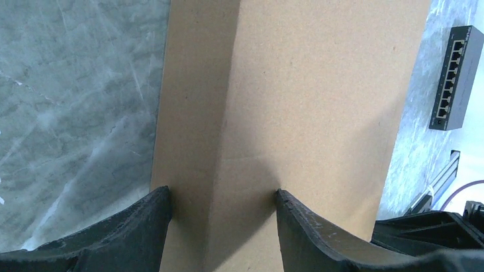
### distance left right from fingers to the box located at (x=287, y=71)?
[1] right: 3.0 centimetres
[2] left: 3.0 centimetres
1

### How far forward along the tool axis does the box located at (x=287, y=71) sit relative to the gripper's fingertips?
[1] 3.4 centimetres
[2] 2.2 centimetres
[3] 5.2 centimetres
1

